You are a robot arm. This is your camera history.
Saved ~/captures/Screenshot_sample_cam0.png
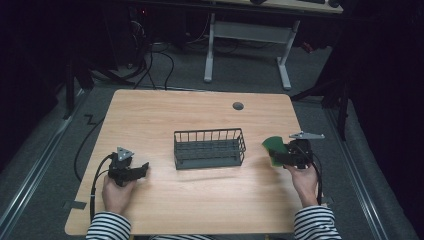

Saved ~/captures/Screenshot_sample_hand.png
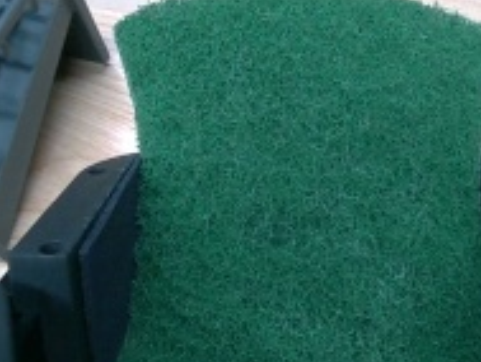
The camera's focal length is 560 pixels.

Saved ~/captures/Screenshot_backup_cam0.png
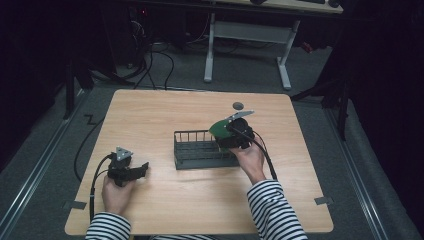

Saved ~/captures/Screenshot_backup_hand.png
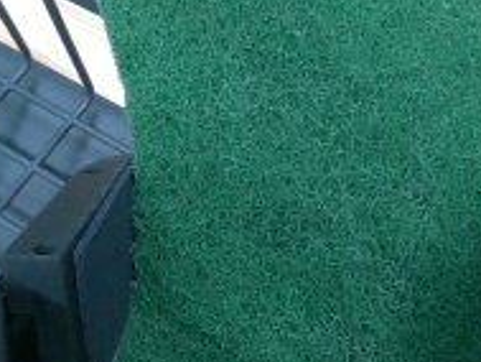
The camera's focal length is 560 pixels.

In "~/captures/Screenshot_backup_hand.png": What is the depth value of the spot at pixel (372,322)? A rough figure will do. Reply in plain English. Maybe 8cm.
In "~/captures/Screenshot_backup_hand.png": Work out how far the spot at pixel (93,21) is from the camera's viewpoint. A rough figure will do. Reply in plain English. It's 26cm away.
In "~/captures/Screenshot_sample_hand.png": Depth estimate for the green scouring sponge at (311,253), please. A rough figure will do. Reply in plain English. Close to 8cm.
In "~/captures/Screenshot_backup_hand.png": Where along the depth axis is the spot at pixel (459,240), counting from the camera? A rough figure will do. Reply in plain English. It's roughly 8cm from the lens.
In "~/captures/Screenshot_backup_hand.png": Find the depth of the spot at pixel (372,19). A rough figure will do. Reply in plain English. Somewhere near 8cm.
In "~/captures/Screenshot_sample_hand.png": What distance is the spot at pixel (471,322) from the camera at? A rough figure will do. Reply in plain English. About 8cm from the camera.
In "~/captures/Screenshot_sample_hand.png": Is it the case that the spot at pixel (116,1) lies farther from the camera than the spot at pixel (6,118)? yes
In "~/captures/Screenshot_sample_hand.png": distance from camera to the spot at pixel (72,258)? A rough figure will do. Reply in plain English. It's roughly 7cm from the lens.
